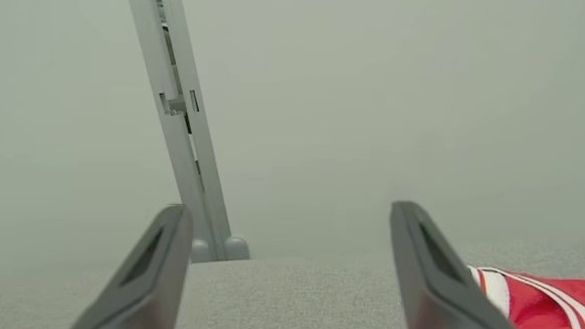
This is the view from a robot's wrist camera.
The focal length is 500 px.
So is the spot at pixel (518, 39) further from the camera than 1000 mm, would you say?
No
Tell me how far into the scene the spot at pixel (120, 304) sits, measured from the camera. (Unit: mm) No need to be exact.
80
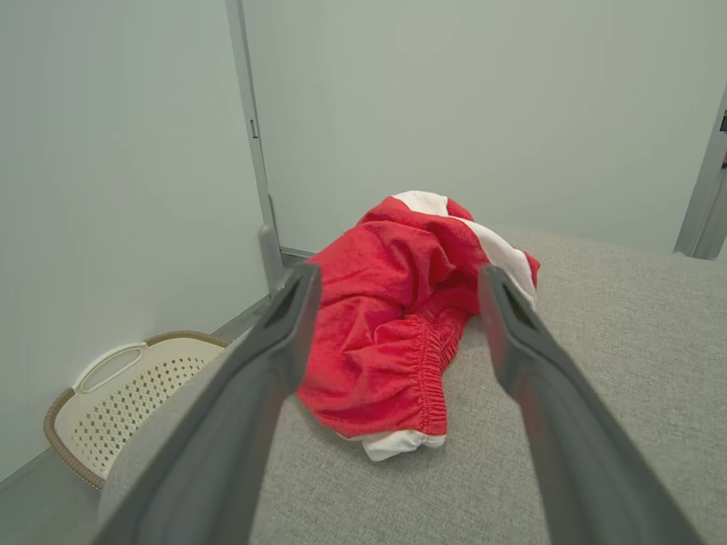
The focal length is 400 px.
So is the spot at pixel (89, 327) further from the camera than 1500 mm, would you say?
No
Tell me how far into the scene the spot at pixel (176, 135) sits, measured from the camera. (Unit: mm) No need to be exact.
647
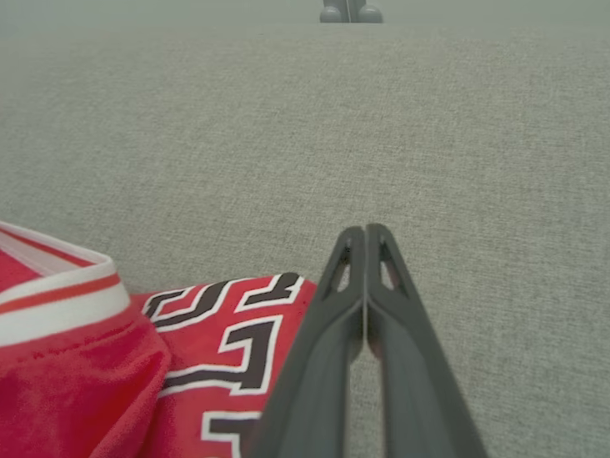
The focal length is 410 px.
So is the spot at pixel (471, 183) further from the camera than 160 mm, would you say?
Yes
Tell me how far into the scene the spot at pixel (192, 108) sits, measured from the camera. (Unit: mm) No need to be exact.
302
